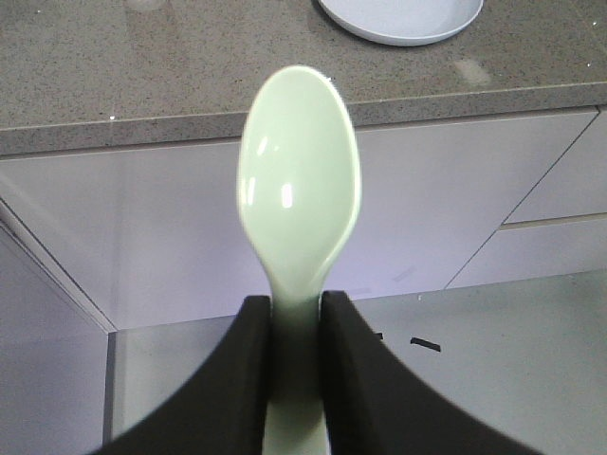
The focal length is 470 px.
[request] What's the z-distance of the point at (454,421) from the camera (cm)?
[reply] About 6.6 cm.
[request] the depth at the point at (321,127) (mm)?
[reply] I'd say 122 mm.
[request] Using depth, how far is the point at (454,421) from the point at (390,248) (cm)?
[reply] Just about 87.4 cm.
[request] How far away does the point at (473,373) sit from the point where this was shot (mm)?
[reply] Approximately 1221 mm.
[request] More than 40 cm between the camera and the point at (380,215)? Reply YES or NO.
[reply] YES
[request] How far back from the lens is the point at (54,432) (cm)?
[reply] About 73.9 cm from the camera.
